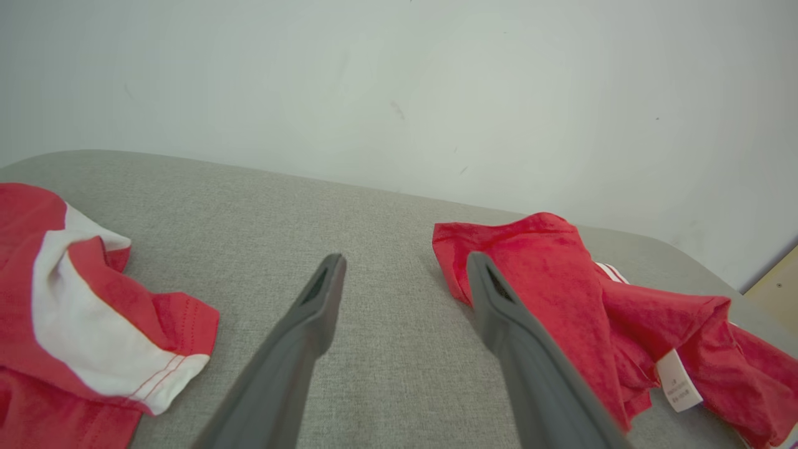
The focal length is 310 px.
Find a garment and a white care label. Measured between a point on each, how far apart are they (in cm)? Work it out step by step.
Garment: at (616, 323), depth: about 20.8 cm
White care label: at (682, 395), depth: about 19.0 cm
Difference across the image: about 5.5 cm
Depth difference = 20.8 - 19.0 = 1.8 cm
Distance = sqrt(difference across the image^2 + depth difference^2) = sqrt(5.5^2 + 1.8^2) = 5.8 cm
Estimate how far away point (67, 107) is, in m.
0.451
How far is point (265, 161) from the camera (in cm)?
54.7
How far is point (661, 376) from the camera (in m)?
0.201
